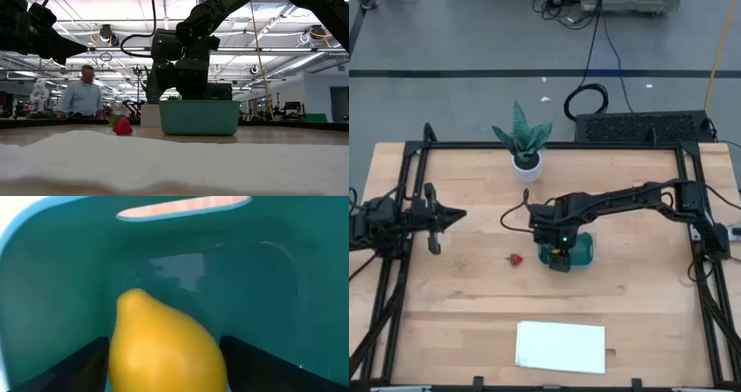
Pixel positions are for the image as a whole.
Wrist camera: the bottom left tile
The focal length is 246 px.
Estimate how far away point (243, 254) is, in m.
0.10
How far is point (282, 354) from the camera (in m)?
0.10
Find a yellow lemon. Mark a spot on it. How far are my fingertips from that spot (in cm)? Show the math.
Where the fingertips would meet: pixel (165, 345), depth: about 10.9 cm
Yellow lemon: pixel (168, 367), depth: about 8.1 cm
Forward = object depth - fingertip depth = 8.1 - 10.9 = -2.8 cm
Right of the fingertips: about -0.2 cm
Down from the fingertips: about 0.3 cm
Distance = sqrt(forward^2 + right^2 + down^2) = sqrt((-2.8)^2 + (-0.2)^2 + 0.3^2) = 2.8 cm
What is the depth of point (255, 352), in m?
0.09
